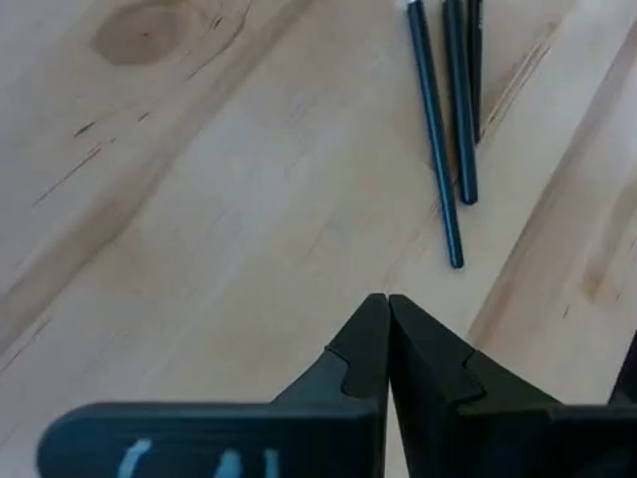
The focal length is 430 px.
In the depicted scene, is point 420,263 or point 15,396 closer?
point 15,396

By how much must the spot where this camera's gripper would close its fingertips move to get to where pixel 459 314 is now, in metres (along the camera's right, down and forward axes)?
(0.038, 0.011, 0.063)

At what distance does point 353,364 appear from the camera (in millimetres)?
68

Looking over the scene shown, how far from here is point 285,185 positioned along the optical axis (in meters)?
0.147

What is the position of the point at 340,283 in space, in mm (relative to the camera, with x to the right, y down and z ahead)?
(8, 16, 153)

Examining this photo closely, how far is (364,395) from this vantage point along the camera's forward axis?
59mm

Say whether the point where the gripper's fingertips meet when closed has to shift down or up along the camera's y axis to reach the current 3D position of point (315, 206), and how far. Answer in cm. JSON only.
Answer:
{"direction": "up", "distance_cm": 3.1}

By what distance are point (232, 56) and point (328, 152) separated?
4.4 centimetres

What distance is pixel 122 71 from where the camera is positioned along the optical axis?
5.16 inches

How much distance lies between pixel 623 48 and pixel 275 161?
0.686 ft

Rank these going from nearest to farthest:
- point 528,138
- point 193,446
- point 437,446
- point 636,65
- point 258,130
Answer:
point 193,446 < point 437,446 < point 258,130 < point 528,138 < point 636,65

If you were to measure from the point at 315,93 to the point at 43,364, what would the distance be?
11.6 centimetres

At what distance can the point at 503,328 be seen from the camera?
0.179 meters

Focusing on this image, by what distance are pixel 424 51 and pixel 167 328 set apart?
0.138 m

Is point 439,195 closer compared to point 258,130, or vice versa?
point 258,130

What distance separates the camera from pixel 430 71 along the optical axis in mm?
169

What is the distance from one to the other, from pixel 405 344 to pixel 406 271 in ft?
0.275

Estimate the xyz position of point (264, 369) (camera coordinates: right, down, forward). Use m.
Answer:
(-0.017, 0.043, 0.141)

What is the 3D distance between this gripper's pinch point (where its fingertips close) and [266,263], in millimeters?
52

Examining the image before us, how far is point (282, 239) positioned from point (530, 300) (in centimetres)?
11.8

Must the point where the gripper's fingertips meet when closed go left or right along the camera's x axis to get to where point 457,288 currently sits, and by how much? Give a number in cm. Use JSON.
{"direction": "right", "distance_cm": 3.7}

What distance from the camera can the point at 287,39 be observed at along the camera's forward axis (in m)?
0.150

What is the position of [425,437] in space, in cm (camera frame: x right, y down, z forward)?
(1.8, 3.4, 7.1)

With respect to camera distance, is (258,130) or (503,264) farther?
(503,264)

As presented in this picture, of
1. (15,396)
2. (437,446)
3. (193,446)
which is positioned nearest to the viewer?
(193,446)

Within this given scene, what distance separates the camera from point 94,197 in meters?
0.127

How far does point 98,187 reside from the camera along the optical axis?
12.7cm
